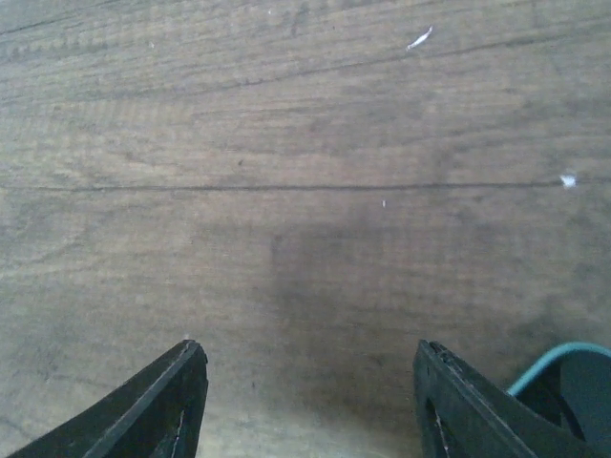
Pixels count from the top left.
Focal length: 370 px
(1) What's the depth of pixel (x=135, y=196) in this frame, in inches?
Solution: 5.8 in
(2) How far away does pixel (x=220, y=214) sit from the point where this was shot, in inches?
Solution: 5.3 in
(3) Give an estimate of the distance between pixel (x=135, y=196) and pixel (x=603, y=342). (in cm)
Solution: 16.0 cm
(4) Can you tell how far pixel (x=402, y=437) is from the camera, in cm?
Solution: 10.3 cm
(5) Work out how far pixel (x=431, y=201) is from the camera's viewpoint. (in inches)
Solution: 4.6 in
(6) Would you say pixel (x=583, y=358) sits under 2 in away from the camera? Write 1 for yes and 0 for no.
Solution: 0
